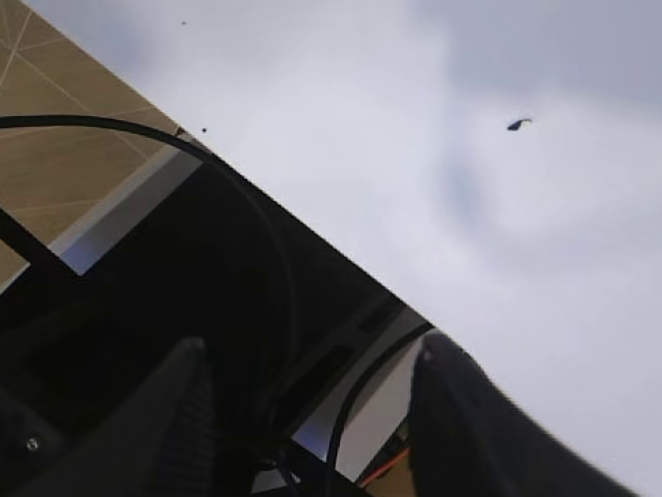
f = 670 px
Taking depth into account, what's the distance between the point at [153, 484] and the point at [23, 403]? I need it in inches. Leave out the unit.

11.9

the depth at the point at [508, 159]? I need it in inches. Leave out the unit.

10.6

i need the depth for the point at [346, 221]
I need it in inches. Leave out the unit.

11.7

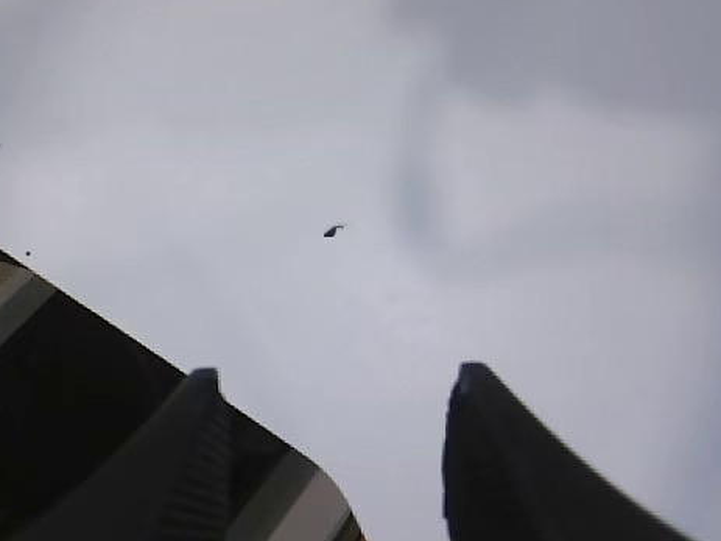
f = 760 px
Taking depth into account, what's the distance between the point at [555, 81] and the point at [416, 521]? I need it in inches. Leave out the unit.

7.3

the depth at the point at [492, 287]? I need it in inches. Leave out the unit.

11.7

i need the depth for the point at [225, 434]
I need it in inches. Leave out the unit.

4.4

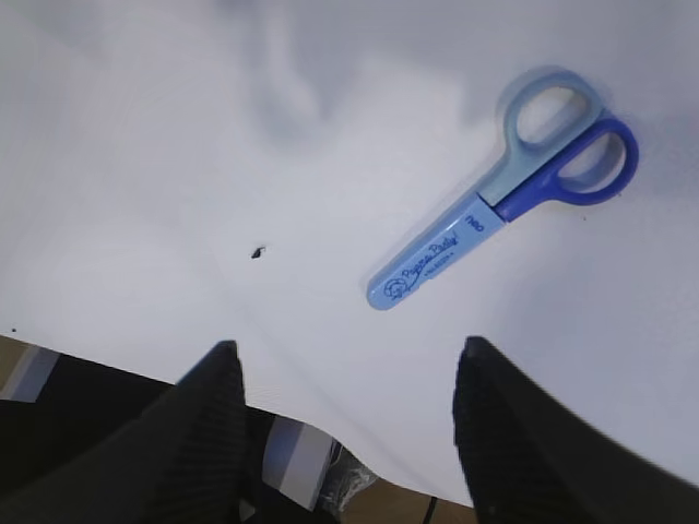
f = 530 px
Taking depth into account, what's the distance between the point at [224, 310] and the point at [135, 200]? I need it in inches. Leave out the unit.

2.5

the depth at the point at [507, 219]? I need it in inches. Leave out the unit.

8.3

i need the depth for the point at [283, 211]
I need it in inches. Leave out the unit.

9.0

